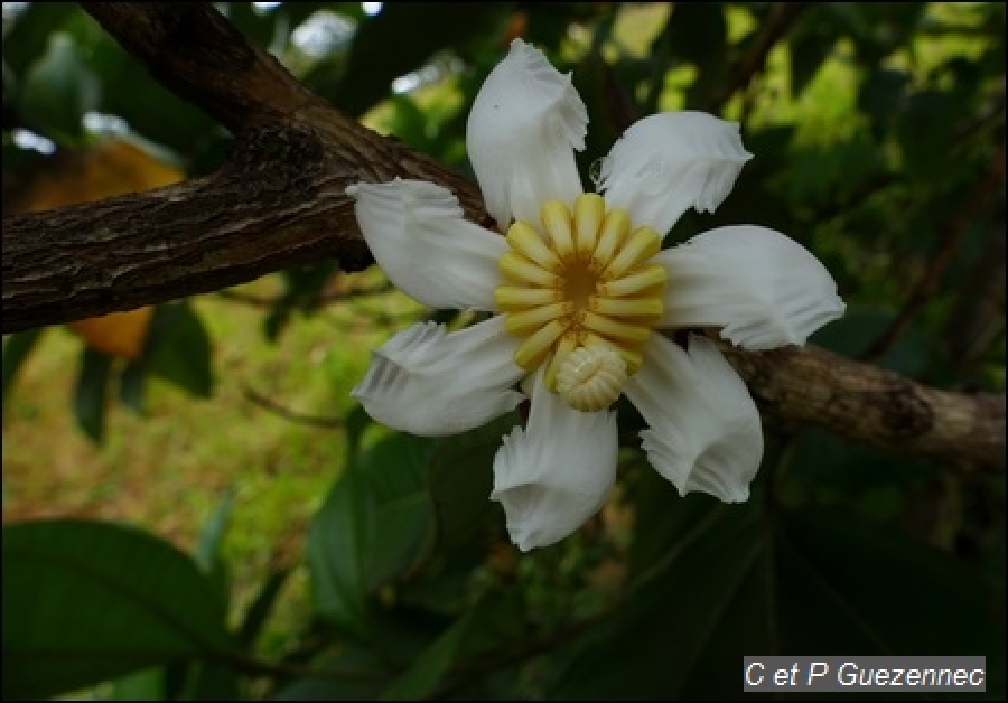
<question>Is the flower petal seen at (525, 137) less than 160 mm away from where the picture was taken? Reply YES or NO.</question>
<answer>NO.</answer>
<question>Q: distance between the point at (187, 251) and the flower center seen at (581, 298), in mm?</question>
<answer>Roughly 43 mm in a straight line.</answer>
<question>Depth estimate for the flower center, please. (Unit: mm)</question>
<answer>Close to 200 mm.</answer>
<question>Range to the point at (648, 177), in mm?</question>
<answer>Estimated at 200 mm.</answer>
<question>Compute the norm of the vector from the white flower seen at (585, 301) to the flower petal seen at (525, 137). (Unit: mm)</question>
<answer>They're about 19 mm apart.</answer>
